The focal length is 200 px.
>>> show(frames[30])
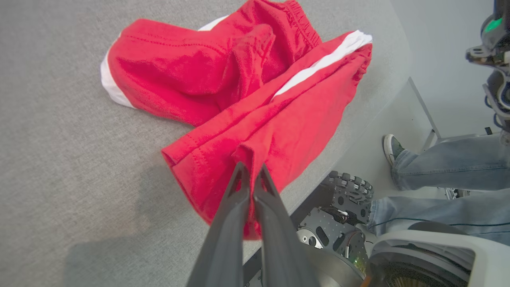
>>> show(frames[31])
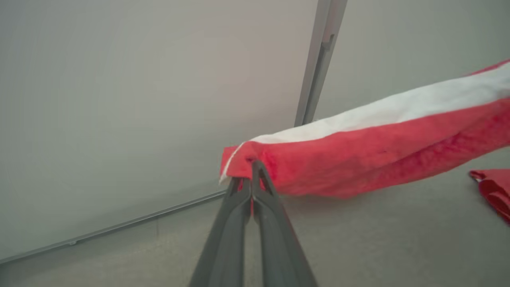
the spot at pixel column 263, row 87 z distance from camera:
36.8 centimeters
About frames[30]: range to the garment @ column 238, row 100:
18.1 centimeters
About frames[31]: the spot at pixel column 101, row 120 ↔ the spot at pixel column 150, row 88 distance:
9.1 centimeters
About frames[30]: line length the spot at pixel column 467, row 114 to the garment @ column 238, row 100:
132.4 centimeters
